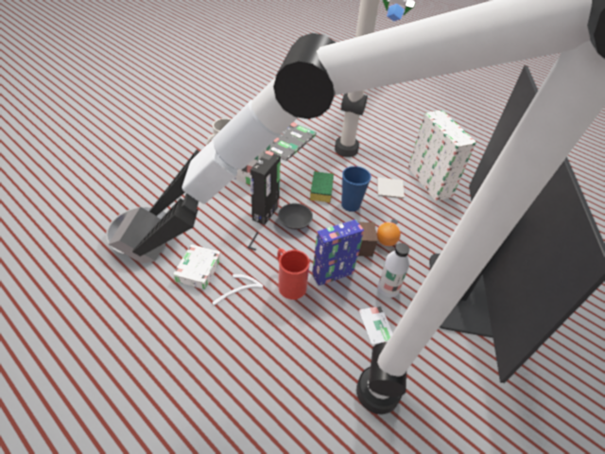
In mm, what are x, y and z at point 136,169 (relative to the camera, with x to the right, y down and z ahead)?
(-491, -169, 1259)

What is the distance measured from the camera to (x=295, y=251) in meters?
0.955

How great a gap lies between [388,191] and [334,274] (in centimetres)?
37.0

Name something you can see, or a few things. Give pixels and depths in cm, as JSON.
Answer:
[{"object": "book", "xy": [291, 141], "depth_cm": 137.9}, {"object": "box", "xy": [440, 154], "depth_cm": 117.1}, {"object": "cup", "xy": [354, 190], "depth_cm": 112.1}]

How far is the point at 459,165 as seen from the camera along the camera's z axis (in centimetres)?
116.0

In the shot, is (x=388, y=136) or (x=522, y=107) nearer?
(x=522, y=107)

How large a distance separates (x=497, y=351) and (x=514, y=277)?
0.466 feet

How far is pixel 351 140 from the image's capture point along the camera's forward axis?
132.9 cm

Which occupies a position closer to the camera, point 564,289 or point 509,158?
point 509,158

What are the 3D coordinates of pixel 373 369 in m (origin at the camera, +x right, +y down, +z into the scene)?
(0.126, 0.251, 0.749)

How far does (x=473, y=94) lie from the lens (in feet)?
5.547

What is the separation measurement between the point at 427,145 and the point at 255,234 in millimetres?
555

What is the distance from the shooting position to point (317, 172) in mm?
1247

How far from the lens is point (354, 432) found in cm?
79.1

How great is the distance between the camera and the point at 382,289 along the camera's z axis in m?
0.997

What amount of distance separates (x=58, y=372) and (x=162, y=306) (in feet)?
0.748

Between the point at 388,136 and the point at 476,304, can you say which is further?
the point at 388,136

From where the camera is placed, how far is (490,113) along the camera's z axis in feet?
5.233
